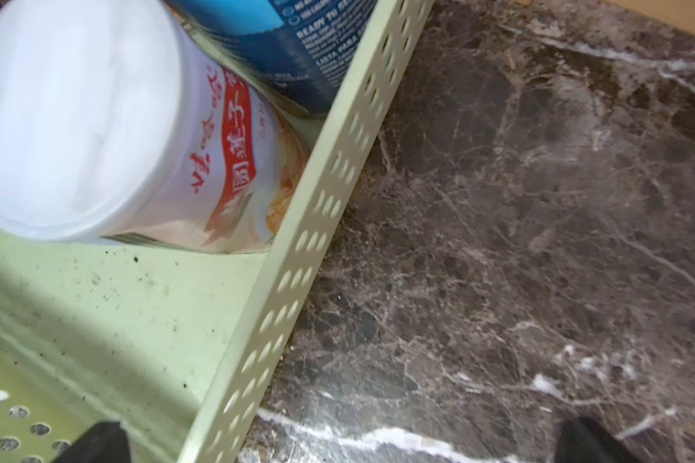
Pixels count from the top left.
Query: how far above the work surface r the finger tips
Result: The tips are 0.113 meters up.
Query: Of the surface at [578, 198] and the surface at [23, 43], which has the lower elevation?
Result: It's the surface at [578, 198].
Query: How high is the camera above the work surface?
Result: The camera is at 0.211 meters.
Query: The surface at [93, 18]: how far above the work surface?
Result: Its height is 0.129 meters.
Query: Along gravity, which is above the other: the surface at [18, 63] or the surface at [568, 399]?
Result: The surface at [18, 63] is higher.
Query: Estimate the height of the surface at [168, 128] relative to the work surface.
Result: Its height is 0.125 meters.
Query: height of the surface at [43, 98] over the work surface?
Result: Its height is 0.129 meters.
